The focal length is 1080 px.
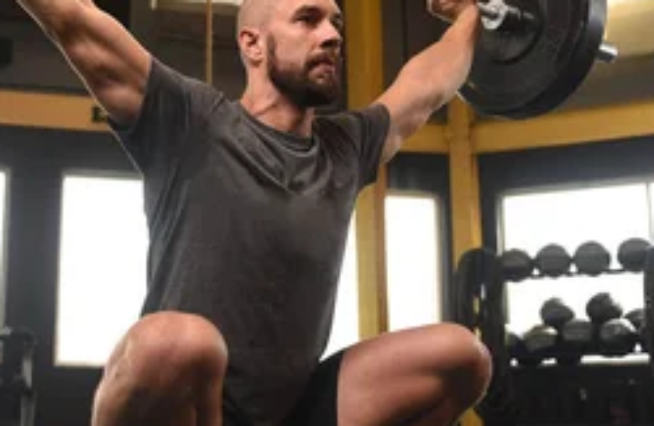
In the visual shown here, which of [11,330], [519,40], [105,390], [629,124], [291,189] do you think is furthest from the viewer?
[629,124]

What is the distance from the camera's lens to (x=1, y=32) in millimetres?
6883

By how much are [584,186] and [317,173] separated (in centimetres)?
649

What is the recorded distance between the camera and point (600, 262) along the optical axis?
702 centimetres

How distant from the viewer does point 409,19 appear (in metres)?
8.00

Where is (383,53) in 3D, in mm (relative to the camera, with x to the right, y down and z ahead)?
(399, -1144, 7742)

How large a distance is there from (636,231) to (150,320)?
6.74 metres

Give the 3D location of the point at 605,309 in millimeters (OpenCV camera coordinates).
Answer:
(1749, 604, 7033)

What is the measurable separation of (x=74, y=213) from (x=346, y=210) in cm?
572

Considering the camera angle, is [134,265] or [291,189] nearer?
[291,189]

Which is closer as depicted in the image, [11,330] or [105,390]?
[105,390]

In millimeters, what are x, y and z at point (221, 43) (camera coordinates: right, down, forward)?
(-735, -1179, 7412)

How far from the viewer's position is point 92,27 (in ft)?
4.28

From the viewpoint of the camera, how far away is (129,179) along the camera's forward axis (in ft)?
23.4

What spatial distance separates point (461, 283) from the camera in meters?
7.01

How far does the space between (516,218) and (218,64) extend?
2.42 metres

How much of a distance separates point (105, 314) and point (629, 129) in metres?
3.69

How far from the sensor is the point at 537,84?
232cm

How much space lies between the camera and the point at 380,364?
4.51 ft

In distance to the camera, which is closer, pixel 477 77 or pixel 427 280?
pixel 477 77

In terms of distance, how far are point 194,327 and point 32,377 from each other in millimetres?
5718

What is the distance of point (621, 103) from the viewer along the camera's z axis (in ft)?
24.8

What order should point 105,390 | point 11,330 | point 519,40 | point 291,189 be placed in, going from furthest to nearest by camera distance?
point 11,330 > point 519,40 > point 291,189 > point 105,390
